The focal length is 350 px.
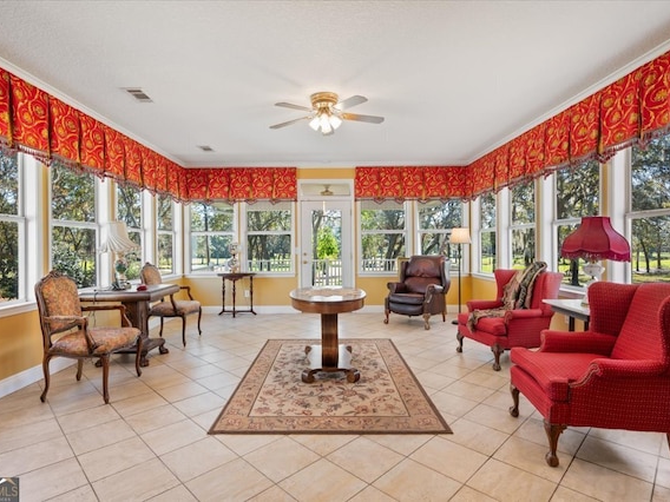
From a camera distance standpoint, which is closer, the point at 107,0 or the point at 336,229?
the point at 107,0

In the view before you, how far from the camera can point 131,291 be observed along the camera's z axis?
136 inches

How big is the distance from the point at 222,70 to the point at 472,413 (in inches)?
127

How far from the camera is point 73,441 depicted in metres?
2.10

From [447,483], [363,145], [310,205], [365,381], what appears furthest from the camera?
[310,205]

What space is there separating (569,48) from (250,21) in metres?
2.27

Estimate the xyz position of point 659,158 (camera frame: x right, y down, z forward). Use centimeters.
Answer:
(266, -76, 297)

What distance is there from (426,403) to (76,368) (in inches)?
132

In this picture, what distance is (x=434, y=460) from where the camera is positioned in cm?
197

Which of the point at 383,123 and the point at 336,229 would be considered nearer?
the point at 383,123

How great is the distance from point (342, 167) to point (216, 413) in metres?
4.54

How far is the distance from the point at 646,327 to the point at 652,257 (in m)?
1.33

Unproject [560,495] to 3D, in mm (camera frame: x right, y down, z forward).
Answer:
(1076, 1169, 1709)

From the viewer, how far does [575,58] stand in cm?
274

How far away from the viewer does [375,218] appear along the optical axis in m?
6.22

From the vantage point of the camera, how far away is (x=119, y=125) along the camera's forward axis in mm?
4034

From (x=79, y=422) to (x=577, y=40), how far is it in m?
4.33

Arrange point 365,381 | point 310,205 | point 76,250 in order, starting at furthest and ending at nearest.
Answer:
point 310,205 → point 76,250 → point 365,381

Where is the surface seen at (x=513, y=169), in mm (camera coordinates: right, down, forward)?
(2251, -1036, 4500)

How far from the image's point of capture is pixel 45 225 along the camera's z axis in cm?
322

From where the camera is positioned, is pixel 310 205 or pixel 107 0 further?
pixel 310 205

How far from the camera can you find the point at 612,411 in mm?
1891

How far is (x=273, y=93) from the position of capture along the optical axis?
3222 mm
